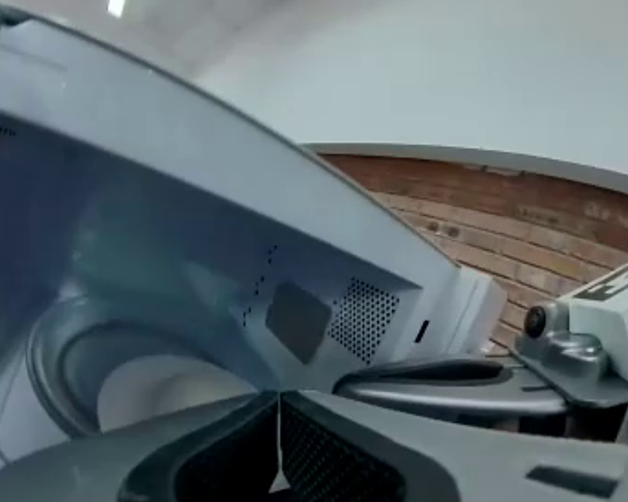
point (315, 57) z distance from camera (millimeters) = 1482
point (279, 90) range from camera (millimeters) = 1660
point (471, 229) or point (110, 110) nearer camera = point (110, 110)
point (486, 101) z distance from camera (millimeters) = 771
